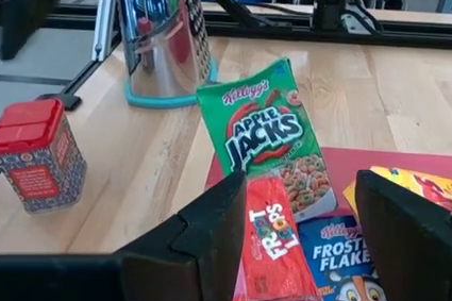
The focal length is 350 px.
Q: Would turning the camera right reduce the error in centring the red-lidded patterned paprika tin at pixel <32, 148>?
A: no
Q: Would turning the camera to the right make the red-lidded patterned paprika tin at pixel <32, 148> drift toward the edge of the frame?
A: yes
